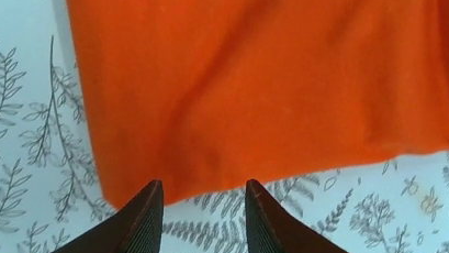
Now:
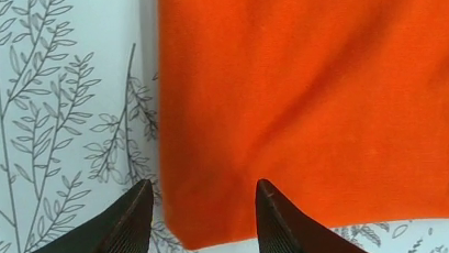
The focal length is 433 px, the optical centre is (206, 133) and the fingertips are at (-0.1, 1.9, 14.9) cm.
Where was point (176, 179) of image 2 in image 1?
[107, 156]
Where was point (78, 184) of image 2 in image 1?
[18, 170]
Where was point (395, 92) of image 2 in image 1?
[297, 53]
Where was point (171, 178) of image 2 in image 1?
[102, 155]
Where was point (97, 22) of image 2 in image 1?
[15, 20]
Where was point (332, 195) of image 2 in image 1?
[254, 154]
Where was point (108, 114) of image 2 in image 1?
[37, 103]
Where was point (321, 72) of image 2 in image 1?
[224, 42]
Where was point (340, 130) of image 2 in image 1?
[253, 93]
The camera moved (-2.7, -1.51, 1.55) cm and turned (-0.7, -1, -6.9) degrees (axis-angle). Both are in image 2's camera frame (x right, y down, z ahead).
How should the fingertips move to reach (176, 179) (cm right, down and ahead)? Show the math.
In image 1: (107, 156)
Lens distortion: small
Without the rotation = (107, 156) rotated by (0.7, 1, 6.9) degrees = (113, 139)
Parallax in x = 113 − 176 = -63 px
Pixels from centre = 113 − 206 = -93 px
Depth = (focal length × move right − pixels from centre × move ahead) ÷ parallax = (433 × (-2.7) − (-93) × 1.55) ÷ (-63) = (-1169.1 − (-144.15)) ÷ (-63) = -1024.95 ÷ (-63) = 16.3 cm
Right of the camera = (x − centre x) × depth ÷ focal length = (176 − 206) × 16.3 ÷ 433 = -1.1 cm
Down from the camera = (y − centre y) × depth ÷ focal length = (179 − 133) × 16.3 ÷ 433 = 1.7 cm
From the fingertips = (right, down, depth) − fingertips = (-1.1, 1.7, 16.3) − (-0.1, 1.9, 14.9) = (-1.0, -0.2, 1.4) cm
Would closing now pinch that exact spot? maybe
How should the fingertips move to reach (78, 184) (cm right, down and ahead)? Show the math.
In image 1: (18, 170)
Lens distortion: small
Without the rotation = (18, 170) rotated by (0.7, 1, 6.9) degrees = (24, 142)
Parallax in x = 24 − 78 = -54 px
Pixels from centre = 24 − 206 = -182 px
Depth = (focal length × move right − pixels from centre × move ahead) ÷ parallax = (433 × (-2.7) − (-182) × 1.55) ÷ (-54) = (-1169.1 − (-282.1)) ÷ (-54) = -887 ÷ (-54) = 16.4 cm
Right of the camera = (x − centre x) × depth ÷ focal length = (78 − 206) × 16.4 ÷ 433 = -4.8 cm
Down from the camera = (y − centre y) × depth ÷ focal length = (184 − 133) × 16.4 ÷ 433 = 1.9 cm
From the fingertips = (right, down, depth) − fingertips = (-4.8, 1.9, 16.4) − (-0.1, 1.9, 14.9) = (-4.7, 0.0, 1.5) cm
Would closing now pinch that exact spot? maybe
